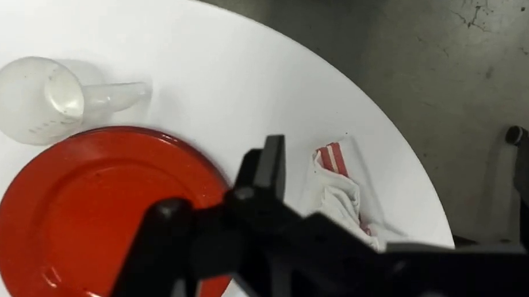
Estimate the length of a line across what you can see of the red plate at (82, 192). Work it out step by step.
True size ≈ 25.0 cm
Opposite edges: (6, 287), (174, 138)
Size in pixels = sqrt((174 - 6)^2 + (287 - 138)^2) = 225 px
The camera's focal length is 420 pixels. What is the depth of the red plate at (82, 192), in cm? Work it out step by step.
Distance from the camera = focal length * true size / size in pixels = 420 * 25.0 / 225 = 46.7 cm
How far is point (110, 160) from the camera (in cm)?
47.1
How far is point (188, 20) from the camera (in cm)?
47.3
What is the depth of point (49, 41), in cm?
45.8
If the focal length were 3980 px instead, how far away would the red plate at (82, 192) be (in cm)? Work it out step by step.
Distance from the camera = focal length * true size / size in pixels = 3980 * 25.0 / 225 = 442.2 cm
